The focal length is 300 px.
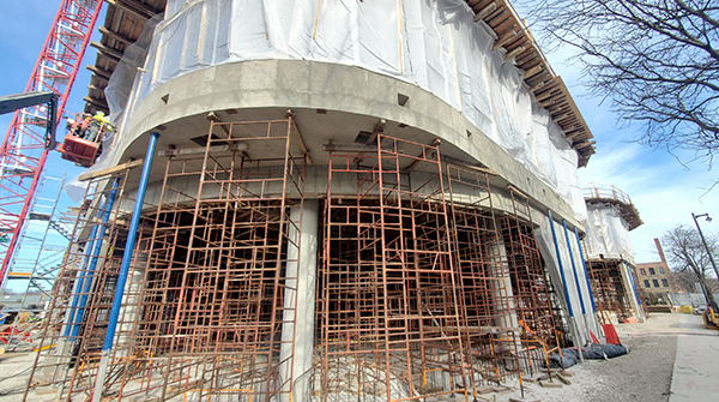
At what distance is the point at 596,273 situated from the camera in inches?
1123

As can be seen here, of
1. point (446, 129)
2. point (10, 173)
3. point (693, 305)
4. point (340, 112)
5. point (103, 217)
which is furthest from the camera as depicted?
point (693, 305)

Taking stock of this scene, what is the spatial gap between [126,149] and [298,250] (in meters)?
6.10

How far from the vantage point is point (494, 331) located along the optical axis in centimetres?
754

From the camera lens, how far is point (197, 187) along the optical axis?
995 cm

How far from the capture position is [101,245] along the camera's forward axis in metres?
10.8

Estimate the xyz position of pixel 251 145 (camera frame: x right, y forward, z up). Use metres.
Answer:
(-3.05, 8.45, 1.55)

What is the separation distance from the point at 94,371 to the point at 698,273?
1881 inches

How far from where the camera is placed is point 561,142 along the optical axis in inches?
755

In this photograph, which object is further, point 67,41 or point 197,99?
point 67,41

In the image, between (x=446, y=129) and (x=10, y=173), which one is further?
(x=10, y=173)

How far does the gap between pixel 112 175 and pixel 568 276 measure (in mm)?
19283

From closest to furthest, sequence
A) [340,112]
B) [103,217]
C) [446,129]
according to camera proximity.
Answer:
[340,112] < [446,129] < [103,217]

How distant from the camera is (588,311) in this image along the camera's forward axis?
591 inches

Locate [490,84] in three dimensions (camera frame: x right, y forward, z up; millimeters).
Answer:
(5268, 12078, 4666)

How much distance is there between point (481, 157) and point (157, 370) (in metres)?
13.4

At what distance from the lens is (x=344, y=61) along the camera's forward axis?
7457 millimetres

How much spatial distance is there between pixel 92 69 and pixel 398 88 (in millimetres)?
15580

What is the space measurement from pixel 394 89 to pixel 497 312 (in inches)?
342

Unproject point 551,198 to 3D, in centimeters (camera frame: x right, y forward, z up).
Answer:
(992, 1552, 12)

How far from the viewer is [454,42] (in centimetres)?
1025

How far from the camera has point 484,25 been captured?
11.6 metres

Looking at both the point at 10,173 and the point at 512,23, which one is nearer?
the point at 512,23
